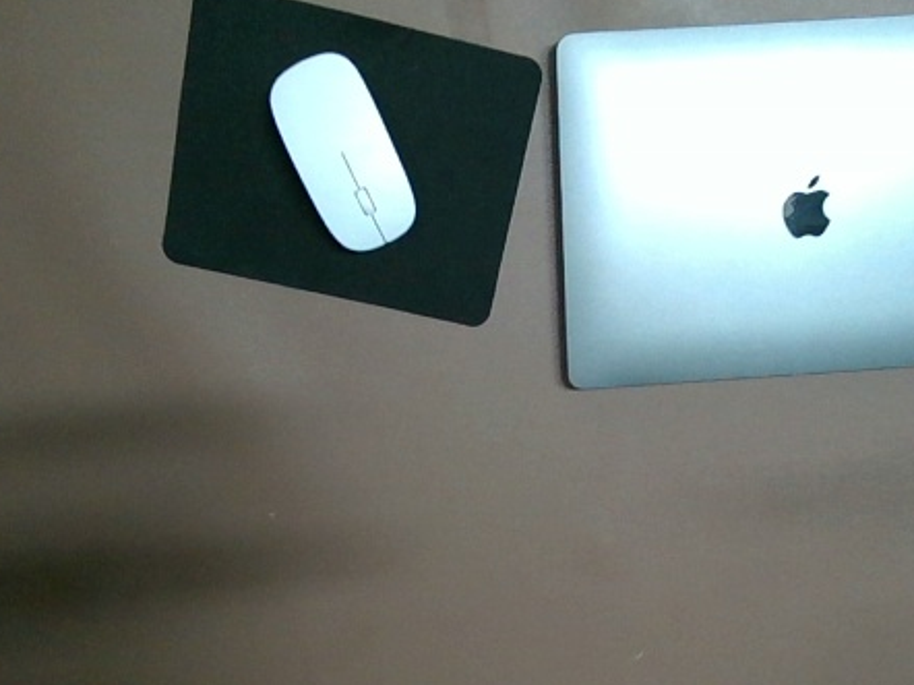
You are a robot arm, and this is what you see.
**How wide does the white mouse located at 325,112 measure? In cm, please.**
5.6 cm

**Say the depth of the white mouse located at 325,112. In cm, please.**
45.4 cm

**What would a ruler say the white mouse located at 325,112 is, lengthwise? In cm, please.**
11.1 cm

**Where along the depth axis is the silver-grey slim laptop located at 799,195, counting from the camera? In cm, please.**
49.2 cm

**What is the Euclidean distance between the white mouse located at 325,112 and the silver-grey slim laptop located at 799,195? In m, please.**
0.290 m

